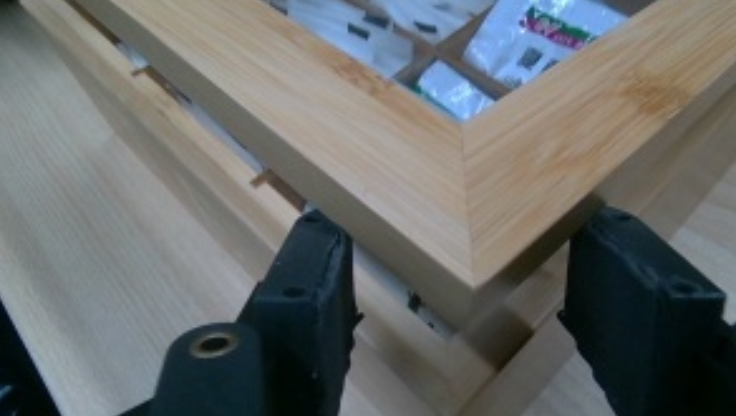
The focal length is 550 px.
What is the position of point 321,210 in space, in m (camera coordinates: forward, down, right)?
(0.100, 0.000, -0.008)

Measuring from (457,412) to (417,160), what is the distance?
0.148ft

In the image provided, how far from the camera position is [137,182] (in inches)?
10.14

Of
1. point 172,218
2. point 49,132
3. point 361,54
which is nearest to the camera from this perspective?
point 361,54

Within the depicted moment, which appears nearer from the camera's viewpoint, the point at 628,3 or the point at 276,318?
the point at 276,318

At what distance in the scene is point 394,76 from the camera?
0.544 ft

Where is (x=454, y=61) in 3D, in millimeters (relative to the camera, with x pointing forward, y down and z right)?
(168, -45, 27)

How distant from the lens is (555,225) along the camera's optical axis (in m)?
0.081

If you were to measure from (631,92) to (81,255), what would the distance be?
0.222m

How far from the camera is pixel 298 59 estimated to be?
4.39 inches

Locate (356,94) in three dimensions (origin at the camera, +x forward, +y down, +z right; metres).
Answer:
(0.099, -0.020, -0.002)

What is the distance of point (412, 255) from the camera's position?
82mm

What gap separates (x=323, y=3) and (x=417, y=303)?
13.2cm

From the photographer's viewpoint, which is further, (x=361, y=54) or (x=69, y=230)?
(x=69, y=230)

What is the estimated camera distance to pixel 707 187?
0.199m

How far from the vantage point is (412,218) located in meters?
0.081

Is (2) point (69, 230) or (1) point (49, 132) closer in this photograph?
(2) point (69, 230)

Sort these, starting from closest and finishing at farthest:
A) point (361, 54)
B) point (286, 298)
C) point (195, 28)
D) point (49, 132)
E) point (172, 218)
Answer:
point (286, 298) < point (195, 28) < point (361, 54) < point (172, 218) < point (49, 132)

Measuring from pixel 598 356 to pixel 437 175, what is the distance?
3.9cm

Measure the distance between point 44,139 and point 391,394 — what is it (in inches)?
9.21

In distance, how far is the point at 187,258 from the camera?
0.752 ft

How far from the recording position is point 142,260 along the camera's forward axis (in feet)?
0.761
